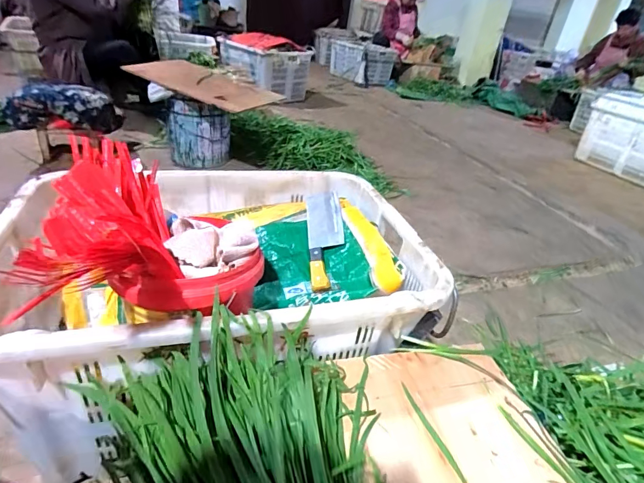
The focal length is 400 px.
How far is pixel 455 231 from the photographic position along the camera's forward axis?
1424 mm

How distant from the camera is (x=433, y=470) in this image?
461 mm

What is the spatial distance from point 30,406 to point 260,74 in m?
2.214

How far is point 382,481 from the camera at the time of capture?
44.3cm

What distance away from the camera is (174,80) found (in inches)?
60.26

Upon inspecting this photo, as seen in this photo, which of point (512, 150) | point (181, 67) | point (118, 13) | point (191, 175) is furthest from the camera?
point (512, 150)

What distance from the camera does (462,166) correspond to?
6.410ft

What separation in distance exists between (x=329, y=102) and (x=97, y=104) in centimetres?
158.8

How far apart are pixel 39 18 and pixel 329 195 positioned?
5.549 feet

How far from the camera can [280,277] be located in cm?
72.6

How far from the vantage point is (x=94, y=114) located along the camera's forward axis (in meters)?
1.437

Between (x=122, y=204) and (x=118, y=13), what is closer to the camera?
(x=122, y=204)

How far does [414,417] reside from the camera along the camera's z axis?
512mm

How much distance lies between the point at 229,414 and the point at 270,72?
2297 millimetres

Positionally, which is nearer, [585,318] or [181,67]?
[585,318]

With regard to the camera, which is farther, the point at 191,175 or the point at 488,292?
the point at 488,292

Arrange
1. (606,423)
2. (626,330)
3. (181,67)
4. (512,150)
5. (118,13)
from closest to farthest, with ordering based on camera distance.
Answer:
1. (606,423)
2. (626,330)
3. (181,67)
4. (118,13)
5. (512,150)

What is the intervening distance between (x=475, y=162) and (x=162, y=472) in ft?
6.399

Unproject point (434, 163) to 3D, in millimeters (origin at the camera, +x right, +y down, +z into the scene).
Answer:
(541, -375, 1920)

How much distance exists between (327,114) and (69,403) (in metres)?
2.155

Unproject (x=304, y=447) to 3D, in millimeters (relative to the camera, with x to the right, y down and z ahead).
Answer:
(-19, 222, 431)

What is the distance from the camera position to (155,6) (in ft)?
6.201

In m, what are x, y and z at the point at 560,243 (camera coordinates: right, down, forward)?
(0.864, 0.007, 1.448)
